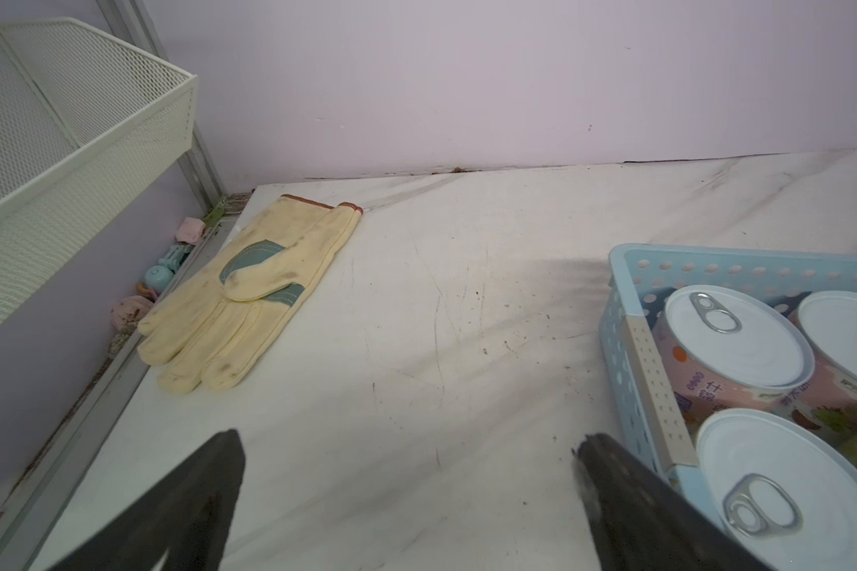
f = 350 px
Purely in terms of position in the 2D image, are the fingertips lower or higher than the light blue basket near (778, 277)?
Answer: lower
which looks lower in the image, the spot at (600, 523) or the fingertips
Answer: the spot at (600, 523)
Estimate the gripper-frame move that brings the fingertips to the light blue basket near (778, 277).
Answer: right by 25.4 cm, down by 3.5 cm, forward by 14.9 cm
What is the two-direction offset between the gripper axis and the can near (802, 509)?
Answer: right by 17.5 cm, down by 7.9 cm
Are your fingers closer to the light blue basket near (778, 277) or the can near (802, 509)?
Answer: the can
